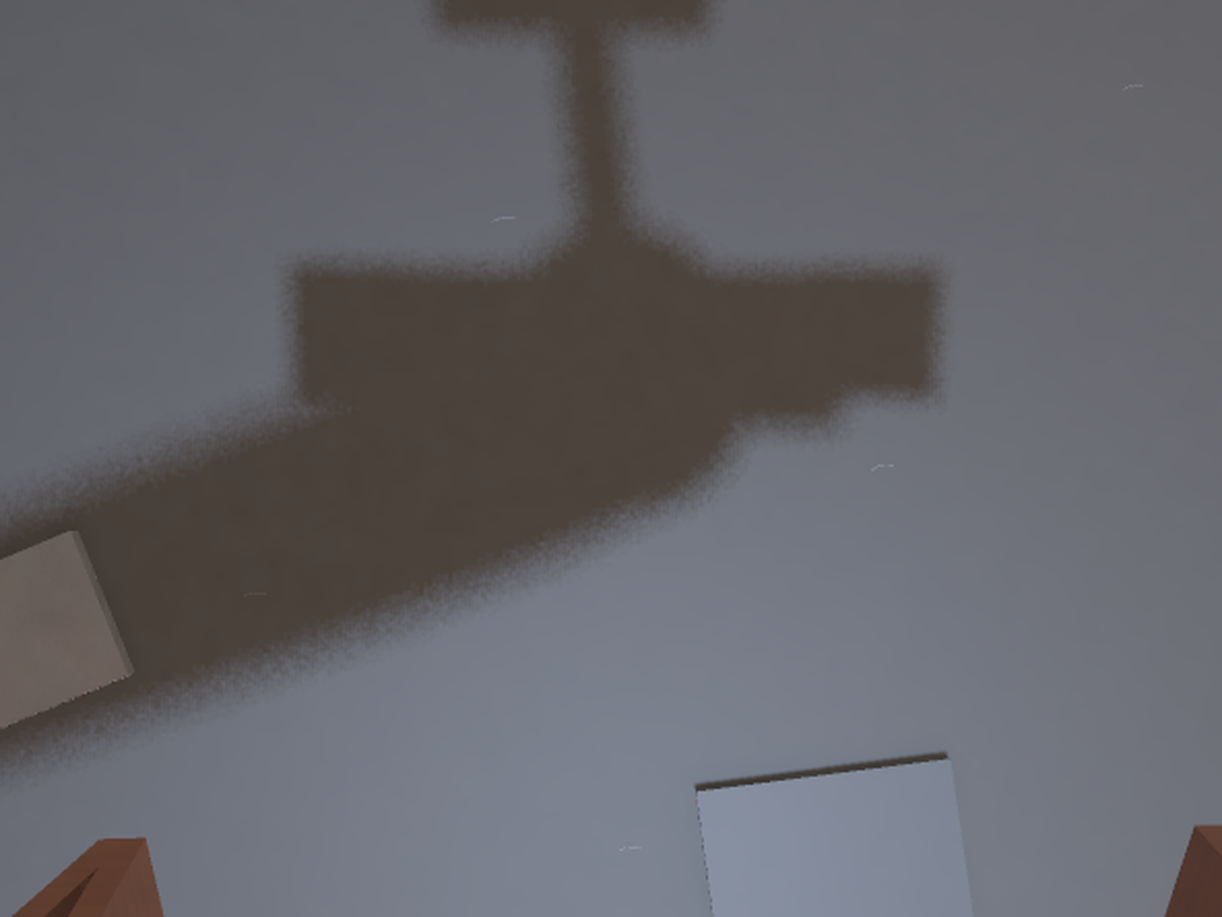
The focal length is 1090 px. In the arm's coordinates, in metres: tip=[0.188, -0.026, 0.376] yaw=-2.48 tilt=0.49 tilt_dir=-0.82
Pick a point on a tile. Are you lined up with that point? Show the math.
Tile: at (841, 901)
Going straight down, the gripper lands at: (630, 634)
Offset right in the image ≈ 0.071 m
Offset up in the image ≈ -0.092 m
Image right, in the arm's axes = (cos(yaw), sin(yaw)) = (cos(-2.48), sin(-2.48)) = (-0.789, -0.614)
Image up, in the arm's axes = (-sin(yaw), cos(yaw)) = (0.614, -0.789)
Move = offset right · image right + offset up · image up = 0.071 · (-0.789, -0.614) + (-0.092) · (0.614, -0.789) = (-0.113, 0.029) m
Target = tip + move = (0.188, -0.026) + (-0.113, 0.029) = (0.075, 0.003) m
Length of the move = √((-0.113)² + 0.029²) = 0.117 m
Lined up (within 0.02 m)? 0.117 ≥ 0.02, so no
